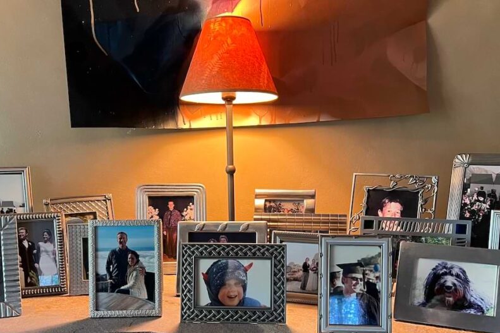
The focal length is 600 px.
Relative to the camera, the braided pattern frame seen at (227, 313) sits at a depth of 1.30m.
The direct distance between the spot at pixel (251, 303) and the table lamp seen at (228, 75) works out to 0.53m.
The photo places the table lamp at a depth of 1.39m.
